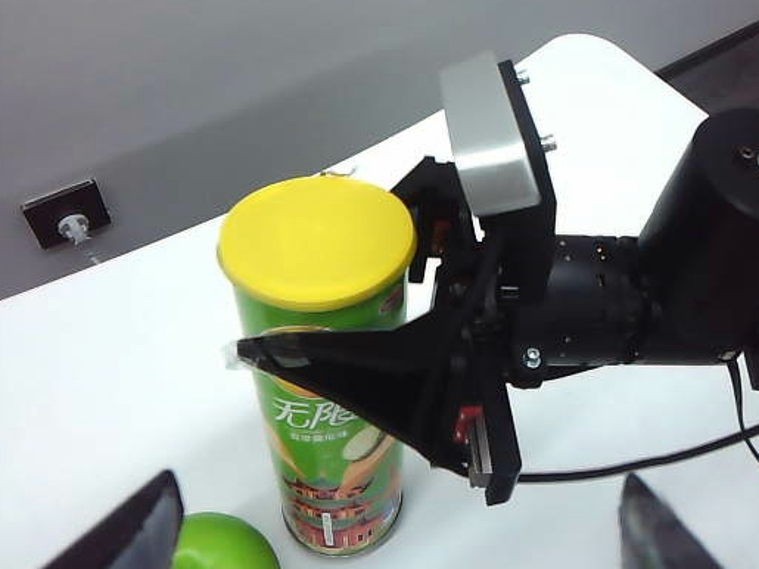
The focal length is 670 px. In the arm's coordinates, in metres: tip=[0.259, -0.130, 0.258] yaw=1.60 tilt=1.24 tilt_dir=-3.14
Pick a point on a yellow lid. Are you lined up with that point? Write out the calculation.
Yellow lid: at (317, 242)
Going straight down, the gripper lands: below the picture
Error right in the picture ≈ -0.037 m
Error up in the picture ≈ 0.121 m
Picture right, in the arm's axes = (cos(yaw), sin(yaw)) = (cos(1.60), sin(1.60)) = (-0.029, 1.000)
Picture up, in the arm's axes = (-sin(yaw), cos(yaw)) = (-1.000, -0.029)
Move = error right × picture right + error up × picture up = -0.037 × (-0.029, 1.000) + 0.121 × (-1.000, -0.029) = (-0.120, -0.041) m
Goal = tip + move = (0.259, -0.130) + (-0.120, -0.041) = (0.139, -0.171) m
Length of the move = √((-0.120)² + (-0.041)²) = 0.127 m
Lined up (within 0.02 m)? 0.127 ≥ 0.02, so no
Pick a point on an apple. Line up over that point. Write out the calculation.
Apple: at (218, 547)
Going straight down, the gripper lands: below the picture
Error right in the picture ≈ -0.085 m
Error up in the picture ≈ 0.063 m
Picture right, in the arm's axes = (cos(yaw), sin(yaw)) = (cos(1.60), sin(1.60)) = (-0.029, 1.000)
Picture up, in the arm's axes = (-sin(yaw), cos(yaw)) = (-1.000, -0.029)
Move = error right × picture right + error up × picture up = -0.085 × (-0.029, 1.000) + 0.063 × (-1.000, -0.029) = (-0.061, -0.087) m
Goal = tip + move = (0.259, -0.130) + (-0.061, -0.087) = (0.198, -0.217) m
Length of the move = √((-0.061)² + (-0.087)²) = 0.106 m
Lined up to begin with (within 0.02 m)? 0.106 ≥ 0.02, so no
